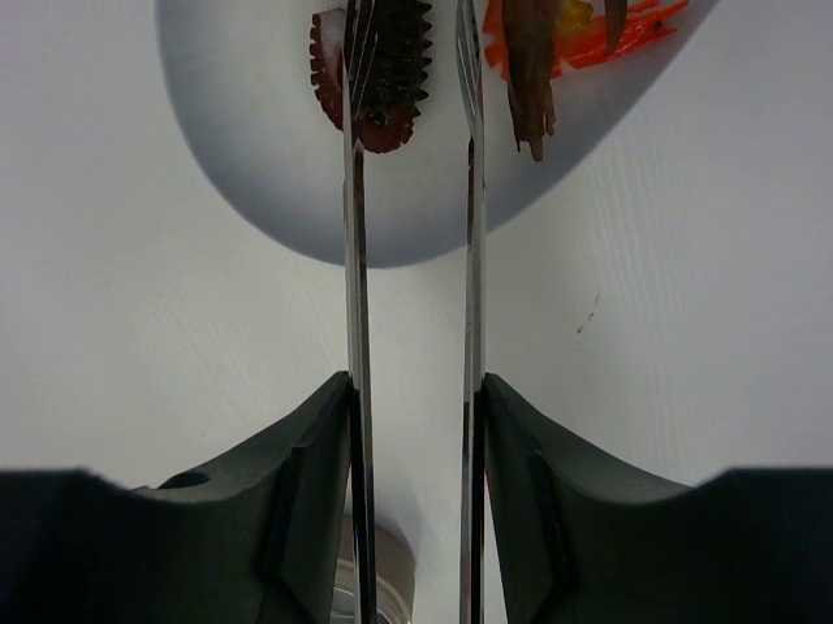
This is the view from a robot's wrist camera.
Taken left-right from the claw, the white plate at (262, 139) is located 7.1 centimetres left.
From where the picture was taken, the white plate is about 23.2 centimetres away.
